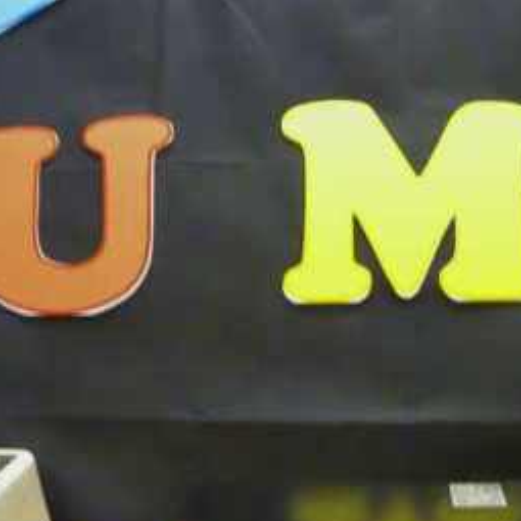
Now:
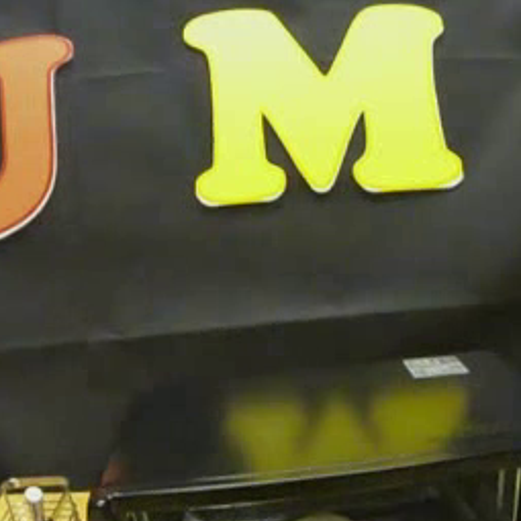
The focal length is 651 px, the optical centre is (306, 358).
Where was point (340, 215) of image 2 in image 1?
[422, 322]
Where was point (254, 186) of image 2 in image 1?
[340, 287]
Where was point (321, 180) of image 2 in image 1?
[407, 286]
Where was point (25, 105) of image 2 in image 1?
[126, 185]
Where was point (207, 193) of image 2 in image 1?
[294, 289]
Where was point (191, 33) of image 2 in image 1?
[288, 124]
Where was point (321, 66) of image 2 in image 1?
[415, 166]
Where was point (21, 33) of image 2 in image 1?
[125, 111]
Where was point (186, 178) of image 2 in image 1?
[275, 273]
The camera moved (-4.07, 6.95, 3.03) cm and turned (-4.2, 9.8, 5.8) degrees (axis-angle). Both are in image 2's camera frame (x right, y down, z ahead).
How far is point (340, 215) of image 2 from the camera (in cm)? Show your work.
In image 1: (422, 322)
Lens distortion: too large to triangulate
Depth by eye ~ 72.5 cm
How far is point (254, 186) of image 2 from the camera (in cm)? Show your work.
In image 1: (340, 287)
Lens distortion: too large to triangulate
Depth by eye ~ 71.3 cm
